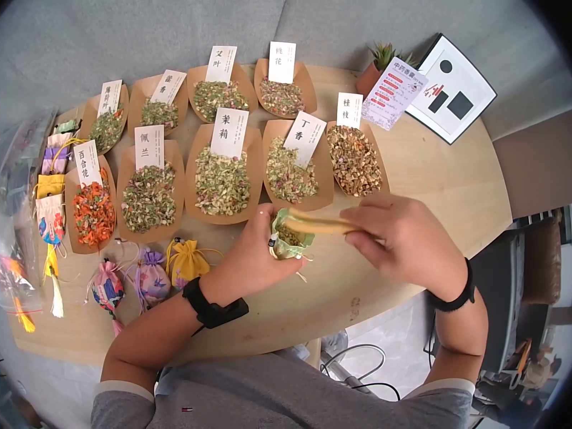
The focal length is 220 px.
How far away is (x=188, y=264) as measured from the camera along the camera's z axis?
294mm

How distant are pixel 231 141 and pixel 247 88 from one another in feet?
0.440

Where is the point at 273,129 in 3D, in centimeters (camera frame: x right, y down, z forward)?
(-2.2, -15.8, 38.6)

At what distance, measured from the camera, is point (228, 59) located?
1.208 feet

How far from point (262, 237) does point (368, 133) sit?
1.065 ft

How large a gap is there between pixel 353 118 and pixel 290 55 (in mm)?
196

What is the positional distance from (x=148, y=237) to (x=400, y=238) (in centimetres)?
34.6

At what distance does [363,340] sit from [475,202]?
1.047 meters

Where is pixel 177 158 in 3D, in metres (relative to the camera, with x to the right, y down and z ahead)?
(-0.176, -0.095, 0.323)

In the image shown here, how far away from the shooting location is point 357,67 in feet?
1.623

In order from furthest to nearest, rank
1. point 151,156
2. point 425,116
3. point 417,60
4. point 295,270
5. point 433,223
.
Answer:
point 425,116 → point 417,60 → point 151,156 → point 295,270 → point 433,223

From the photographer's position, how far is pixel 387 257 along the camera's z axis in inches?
7.66

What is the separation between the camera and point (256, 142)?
0.362 m

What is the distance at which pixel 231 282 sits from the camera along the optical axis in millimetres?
250

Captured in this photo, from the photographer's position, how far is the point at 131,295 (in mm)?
283

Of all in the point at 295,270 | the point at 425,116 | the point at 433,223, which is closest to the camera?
the point at 433,223

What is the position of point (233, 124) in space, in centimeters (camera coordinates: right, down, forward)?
(-8.8, -15.5, 34.7)

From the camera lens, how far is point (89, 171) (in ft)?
0.905

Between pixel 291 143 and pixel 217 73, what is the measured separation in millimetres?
226

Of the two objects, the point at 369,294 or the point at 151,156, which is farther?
the point at 369,294

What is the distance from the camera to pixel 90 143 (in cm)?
26.2

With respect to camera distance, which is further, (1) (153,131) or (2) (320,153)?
(2) (320,153)
